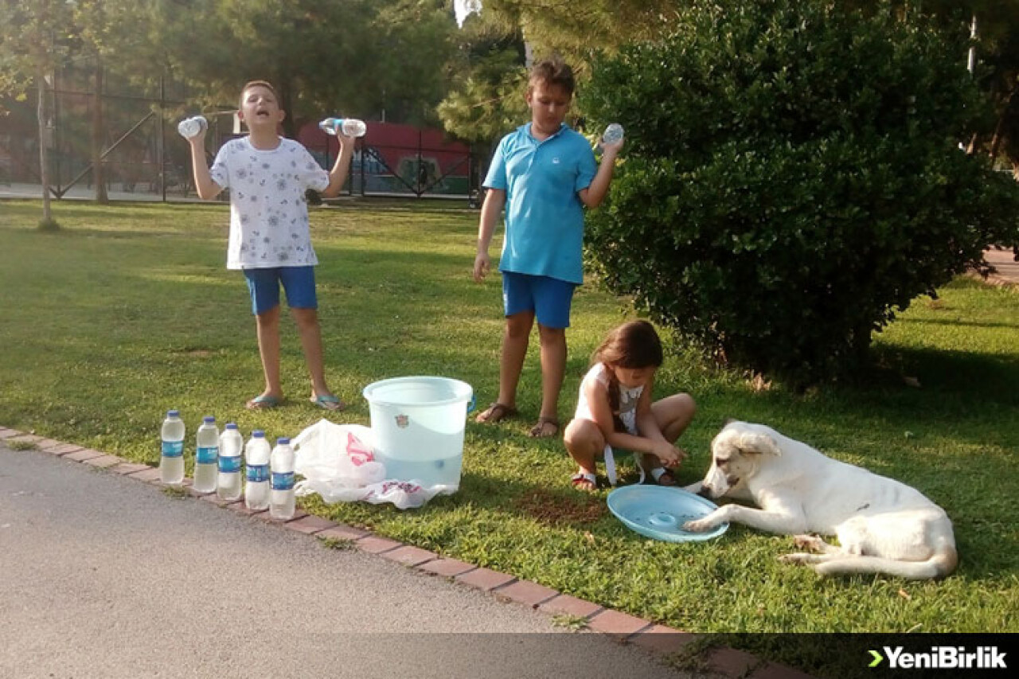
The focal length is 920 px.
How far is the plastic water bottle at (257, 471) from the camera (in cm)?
385.9
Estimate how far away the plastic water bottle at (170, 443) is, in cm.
412.9
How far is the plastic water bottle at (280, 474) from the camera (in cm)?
375.4
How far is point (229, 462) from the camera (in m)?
3.99
